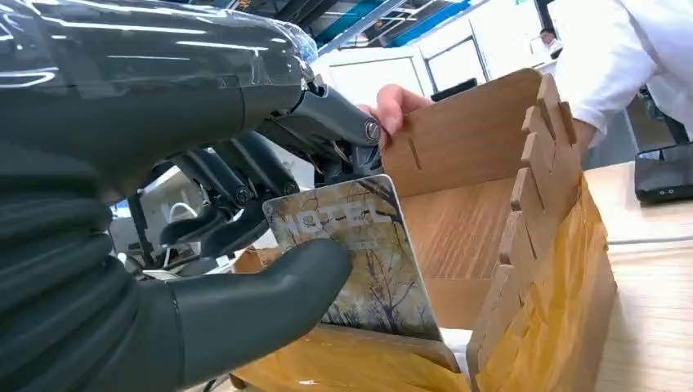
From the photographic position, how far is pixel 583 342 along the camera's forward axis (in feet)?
0.50

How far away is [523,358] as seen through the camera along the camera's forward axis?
0.11 m

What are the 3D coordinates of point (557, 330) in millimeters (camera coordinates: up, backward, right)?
(-52, -135, 80)

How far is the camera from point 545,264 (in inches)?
5.40

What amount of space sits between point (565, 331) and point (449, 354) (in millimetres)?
68

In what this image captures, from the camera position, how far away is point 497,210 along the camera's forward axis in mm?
204

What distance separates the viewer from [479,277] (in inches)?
6.75

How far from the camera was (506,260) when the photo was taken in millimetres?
117

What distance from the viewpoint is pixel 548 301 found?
13.6 cm

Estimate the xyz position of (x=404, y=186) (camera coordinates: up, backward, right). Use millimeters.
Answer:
(9, -282, 42)

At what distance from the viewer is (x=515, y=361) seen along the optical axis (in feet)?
0.36

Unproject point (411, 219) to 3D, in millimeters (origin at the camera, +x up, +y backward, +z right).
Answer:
(-15, -254, 43)

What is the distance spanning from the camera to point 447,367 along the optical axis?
10.3 centimetres
